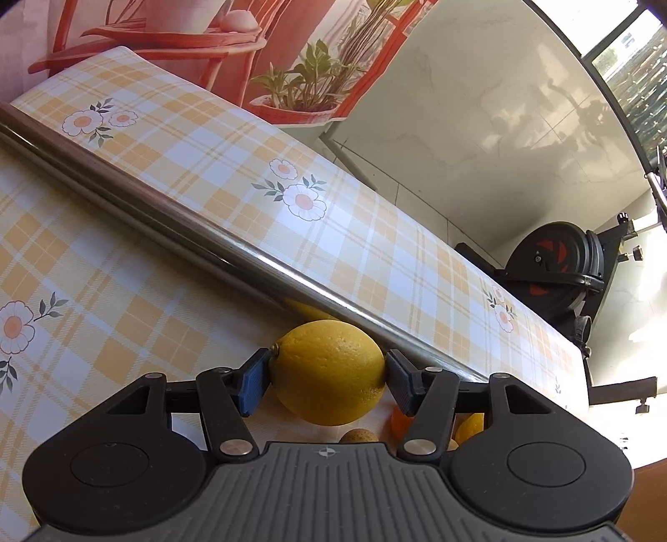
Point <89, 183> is two centimetres above the work surface.
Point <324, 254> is zero centimetres above the work surface.
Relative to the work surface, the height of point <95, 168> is three centimetres.
